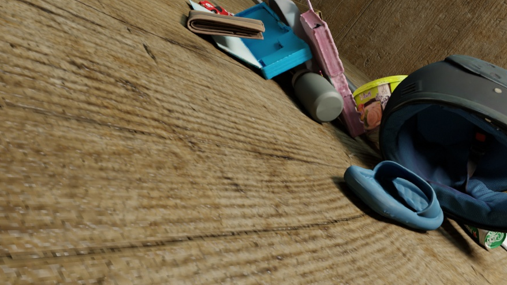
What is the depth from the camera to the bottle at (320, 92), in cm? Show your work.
Edges: (297, 72), (336, 118)
Actual span across the view ≈ 10.1 cm
Span in pixels = √((336 − 297)² + (118 − 72)²) = 60 px
Focal length ≈ 530 px
Depth = focal length × actual span ÷ span in pixels = 530 × 10.1 ÷ 60 = 89.2 cm
